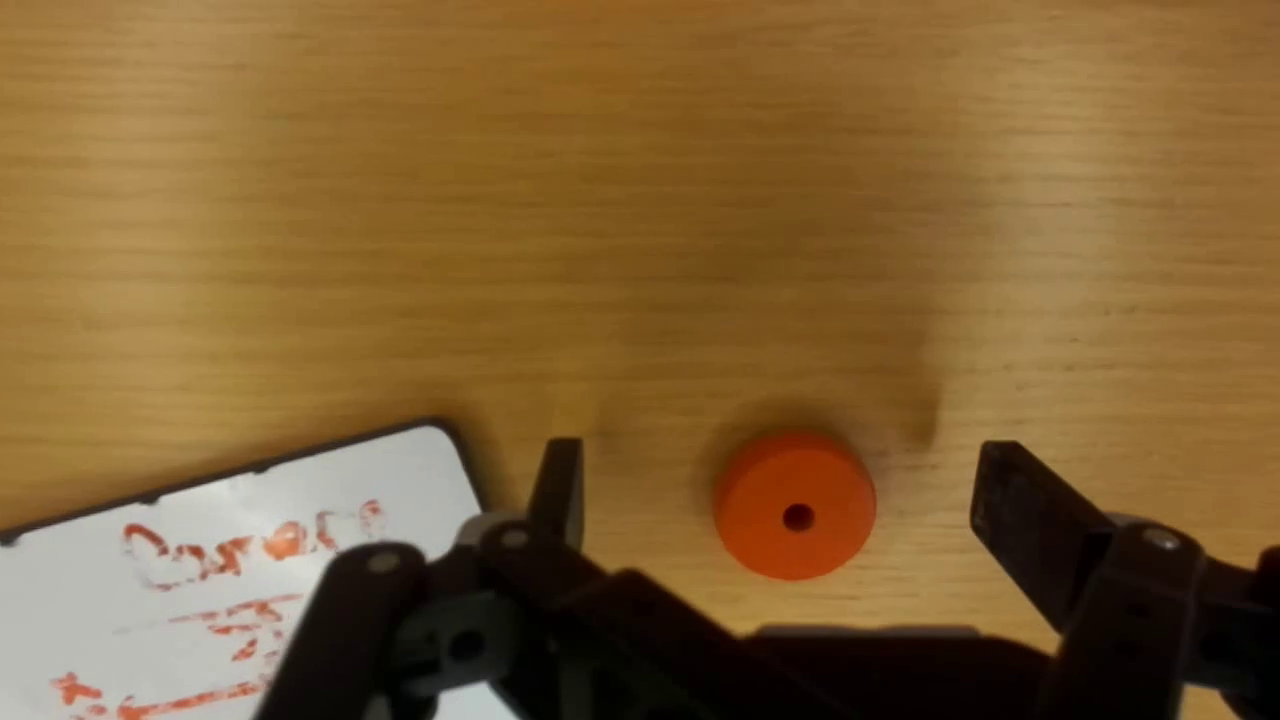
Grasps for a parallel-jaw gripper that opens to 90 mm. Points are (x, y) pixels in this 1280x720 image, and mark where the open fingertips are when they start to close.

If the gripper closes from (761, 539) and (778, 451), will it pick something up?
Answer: No

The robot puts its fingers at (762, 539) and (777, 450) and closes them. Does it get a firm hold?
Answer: No

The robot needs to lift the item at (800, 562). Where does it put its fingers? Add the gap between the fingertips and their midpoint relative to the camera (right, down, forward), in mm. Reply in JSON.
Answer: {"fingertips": [[675, 542], [908, 450]], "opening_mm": 60, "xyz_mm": [35, 32, 176]}

